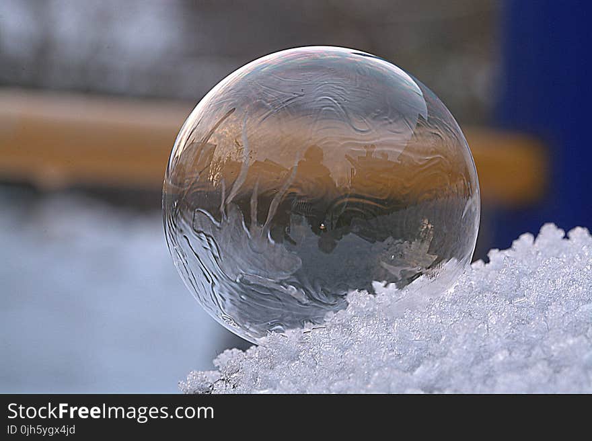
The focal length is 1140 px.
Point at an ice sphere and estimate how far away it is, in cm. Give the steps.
Location: (316, 189)
Edges: (165, 232), (467, 146)
Size in pixels = √((467 − 165)² + (232 − 146)²) = 314 px
True size ≈ 5.9 cm
Depth = focal length × true size ÷ size in pixels = 1140 × 5.9 ÷ 314 = 21.4 cm
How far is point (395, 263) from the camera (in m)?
0.21
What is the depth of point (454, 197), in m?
0.22
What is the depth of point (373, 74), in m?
0.22
